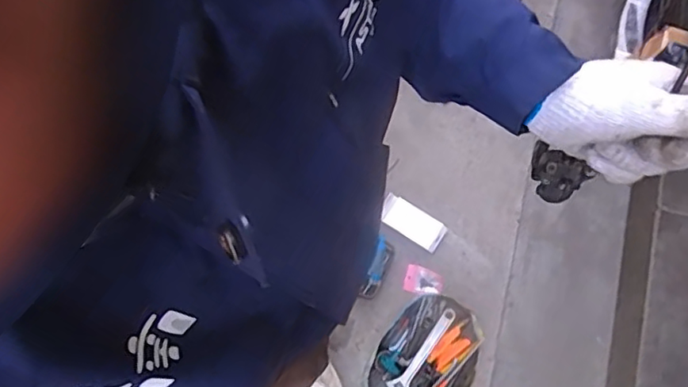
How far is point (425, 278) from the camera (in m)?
1.46
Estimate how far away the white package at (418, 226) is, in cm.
149.0
